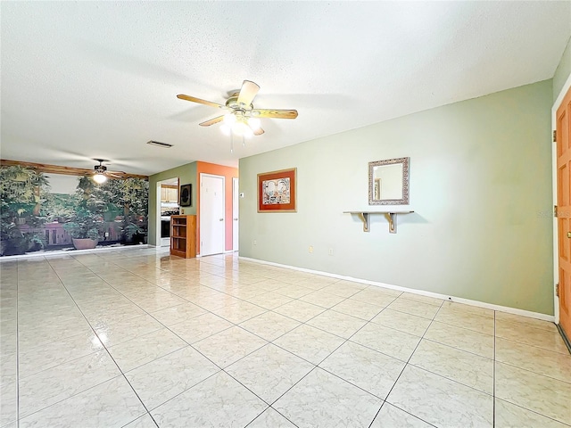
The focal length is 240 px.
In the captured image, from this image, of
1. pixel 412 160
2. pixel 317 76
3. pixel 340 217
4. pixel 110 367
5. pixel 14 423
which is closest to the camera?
pixel 14 423

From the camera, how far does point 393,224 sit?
10.9 feet

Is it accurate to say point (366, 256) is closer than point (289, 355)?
No

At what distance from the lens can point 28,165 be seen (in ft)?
20.0

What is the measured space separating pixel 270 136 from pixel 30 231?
6.80m

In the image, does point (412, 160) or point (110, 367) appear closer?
point (110, 367)

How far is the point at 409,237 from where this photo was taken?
320cm

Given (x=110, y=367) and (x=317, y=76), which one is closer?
(x=110, y=367)

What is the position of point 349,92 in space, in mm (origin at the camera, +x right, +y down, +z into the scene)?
(696, -1329, 2654)

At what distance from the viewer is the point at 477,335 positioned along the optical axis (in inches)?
82.4

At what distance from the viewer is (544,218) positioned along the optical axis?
94.9 inches

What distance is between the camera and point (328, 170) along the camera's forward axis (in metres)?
4.10

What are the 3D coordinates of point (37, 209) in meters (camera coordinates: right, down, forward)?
(-6.39, -0.10, 6.25)

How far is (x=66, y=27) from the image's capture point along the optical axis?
5.64ft

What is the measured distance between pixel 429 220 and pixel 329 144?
6.37ft

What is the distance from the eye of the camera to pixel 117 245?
7.61 m

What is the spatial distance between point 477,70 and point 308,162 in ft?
8.47

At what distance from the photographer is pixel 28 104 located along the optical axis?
287 centimetres

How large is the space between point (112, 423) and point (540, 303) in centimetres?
360

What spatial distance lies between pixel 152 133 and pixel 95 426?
388cm

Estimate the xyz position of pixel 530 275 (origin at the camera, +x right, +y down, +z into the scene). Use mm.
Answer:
(2489, 630, 2471)

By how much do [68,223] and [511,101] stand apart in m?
9.48

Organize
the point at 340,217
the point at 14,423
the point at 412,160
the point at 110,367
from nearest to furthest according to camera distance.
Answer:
the point at 14,423
the point at 110,367
the point at 412,160
the point at 340,217
